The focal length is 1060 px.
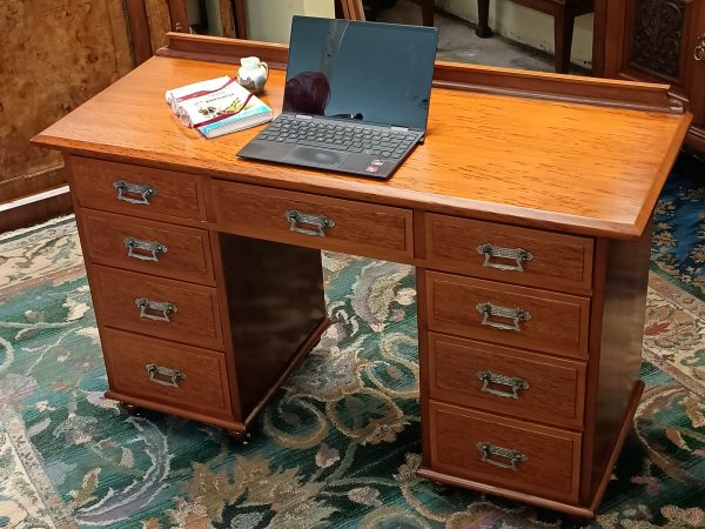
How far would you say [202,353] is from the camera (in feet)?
8.10

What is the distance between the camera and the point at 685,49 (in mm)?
3416

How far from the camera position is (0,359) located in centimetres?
295

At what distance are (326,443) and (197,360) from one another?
0.37m

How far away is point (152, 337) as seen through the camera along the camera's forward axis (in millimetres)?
2514

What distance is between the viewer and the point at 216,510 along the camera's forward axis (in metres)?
2.38

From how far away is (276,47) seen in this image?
252 cm

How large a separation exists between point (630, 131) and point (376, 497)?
38.3 inches

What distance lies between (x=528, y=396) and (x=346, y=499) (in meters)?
0.52

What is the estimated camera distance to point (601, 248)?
188cm

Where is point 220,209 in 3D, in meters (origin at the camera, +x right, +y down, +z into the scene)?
(-0.28, -0.11, 2.23)

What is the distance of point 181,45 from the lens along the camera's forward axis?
2682 mm

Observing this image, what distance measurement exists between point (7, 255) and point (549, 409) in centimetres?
206

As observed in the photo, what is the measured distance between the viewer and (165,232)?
233 cm

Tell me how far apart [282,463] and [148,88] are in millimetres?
945

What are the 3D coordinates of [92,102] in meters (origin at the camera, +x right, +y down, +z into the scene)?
(-0.61, -0.38, 2.48)

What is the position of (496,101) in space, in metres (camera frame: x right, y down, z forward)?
(0.31, -0.35, 2.30)

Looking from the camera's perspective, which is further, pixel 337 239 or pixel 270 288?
pixel 270 288

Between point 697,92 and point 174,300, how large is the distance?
1.93 m

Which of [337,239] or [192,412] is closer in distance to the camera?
[337,239]

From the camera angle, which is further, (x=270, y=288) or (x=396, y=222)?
(x=270, y=288)
